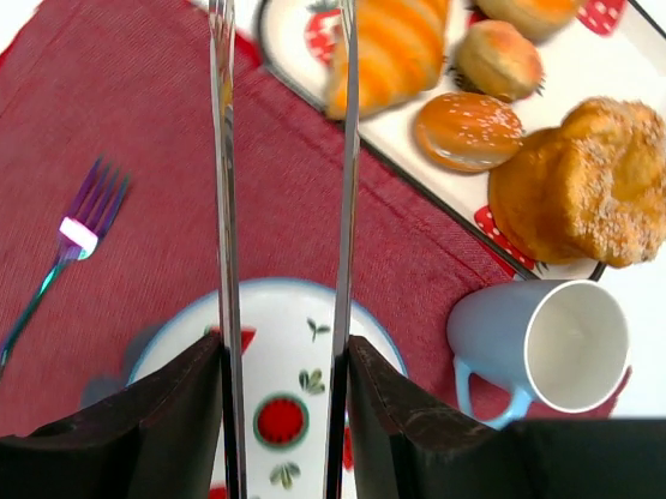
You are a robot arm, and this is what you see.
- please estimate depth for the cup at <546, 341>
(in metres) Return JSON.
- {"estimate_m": 0.346}
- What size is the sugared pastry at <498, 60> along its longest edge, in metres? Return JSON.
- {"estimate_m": 0.066}
